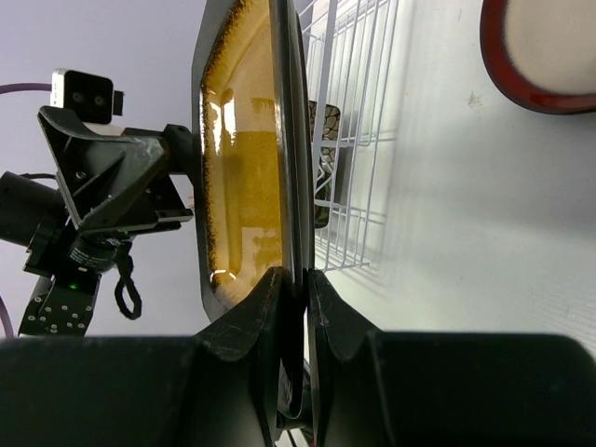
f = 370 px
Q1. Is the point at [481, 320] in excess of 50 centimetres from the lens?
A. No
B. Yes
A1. A.

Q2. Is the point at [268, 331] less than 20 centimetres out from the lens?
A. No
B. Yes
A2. B.

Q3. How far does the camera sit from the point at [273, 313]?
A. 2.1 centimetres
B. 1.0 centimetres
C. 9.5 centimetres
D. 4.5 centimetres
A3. C.

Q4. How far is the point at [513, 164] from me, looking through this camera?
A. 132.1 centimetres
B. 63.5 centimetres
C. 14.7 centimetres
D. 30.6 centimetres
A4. D.

